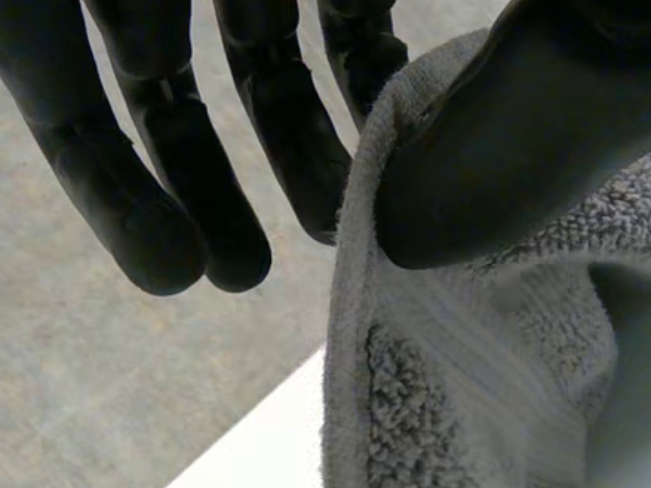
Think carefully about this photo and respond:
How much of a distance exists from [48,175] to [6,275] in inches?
4.21

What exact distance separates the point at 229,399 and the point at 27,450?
0.210 m

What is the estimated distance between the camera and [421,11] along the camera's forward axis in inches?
27.37

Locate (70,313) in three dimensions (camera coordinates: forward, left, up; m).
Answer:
(0.592, 0.261, -0.072)

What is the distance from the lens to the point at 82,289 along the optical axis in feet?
1.954

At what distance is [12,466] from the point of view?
22.72 inches

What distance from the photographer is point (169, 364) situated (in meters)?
0.619

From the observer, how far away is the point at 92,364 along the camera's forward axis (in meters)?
0.598

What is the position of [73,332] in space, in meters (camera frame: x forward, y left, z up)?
(0.593, 0.259, -0.092)

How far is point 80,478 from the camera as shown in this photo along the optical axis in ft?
1.949

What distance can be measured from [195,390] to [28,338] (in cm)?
17.5

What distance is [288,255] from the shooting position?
2.147 ft

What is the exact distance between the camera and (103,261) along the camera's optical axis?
0.601 metres

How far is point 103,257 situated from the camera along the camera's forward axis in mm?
601

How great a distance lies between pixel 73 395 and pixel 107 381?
3.6cm

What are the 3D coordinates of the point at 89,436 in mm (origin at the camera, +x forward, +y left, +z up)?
(596, 247, -202)
